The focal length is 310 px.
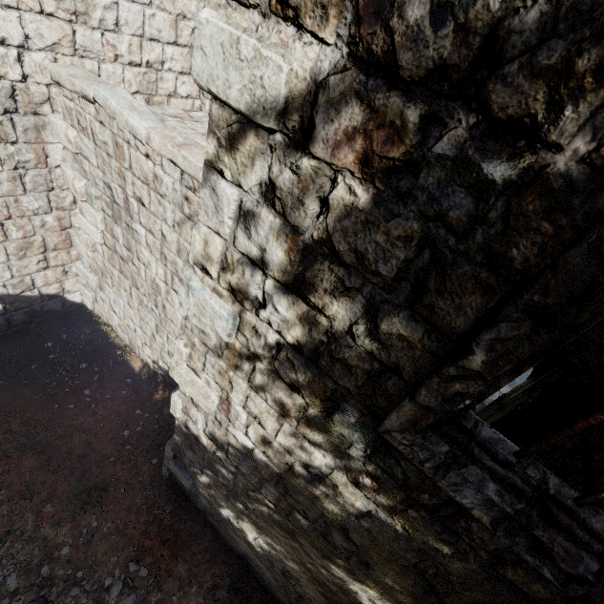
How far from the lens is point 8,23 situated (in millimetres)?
4481

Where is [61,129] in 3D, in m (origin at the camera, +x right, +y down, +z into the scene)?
(-4.10, -2.94, 5.22)

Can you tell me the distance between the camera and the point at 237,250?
215 cm

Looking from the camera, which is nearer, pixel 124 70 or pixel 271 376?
pixel 271 376

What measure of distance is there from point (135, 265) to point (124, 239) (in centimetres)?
51

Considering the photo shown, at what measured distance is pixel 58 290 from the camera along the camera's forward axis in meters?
7.71

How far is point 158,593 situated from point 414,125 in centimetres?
717

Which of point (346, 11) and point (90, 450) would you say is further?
point (90, 450)

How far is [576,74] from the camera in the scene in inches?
36.6

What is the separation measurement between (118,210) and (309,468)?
5299 millimetres

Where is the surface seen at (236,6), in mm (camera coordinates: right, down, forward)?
(-312, -1401, 1444)

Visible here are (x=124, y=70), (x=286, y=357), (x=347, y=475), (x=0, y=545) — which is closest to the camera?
(x=286, y=357)

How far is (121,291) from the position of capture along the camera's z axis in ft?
22.6

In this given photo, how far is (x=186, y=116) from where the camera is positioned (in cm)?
694

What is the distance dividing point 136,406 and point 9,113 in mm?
5945

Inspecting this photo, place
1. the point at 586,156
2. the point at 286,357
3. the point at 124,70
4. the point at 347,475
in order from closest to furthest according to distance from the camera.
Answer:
1. the point at 586,156
2. the point at 286,357
3. the point at 347,475
4. the point at 124,70

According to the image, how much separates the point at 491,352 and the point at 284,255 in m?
1.22

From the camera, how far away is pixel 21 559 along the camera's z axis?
4845mm

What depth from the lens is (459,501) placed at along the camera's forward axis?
1826 millimetres

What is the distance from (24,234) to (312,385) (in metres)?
7.39

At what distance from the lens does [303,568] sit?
12.8ft

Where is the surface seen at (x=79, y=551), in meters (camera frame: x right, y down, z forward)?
(-3.67, 4.13, 5.07)

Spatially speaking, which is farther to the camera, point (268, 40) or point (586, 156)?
point (268, 40)
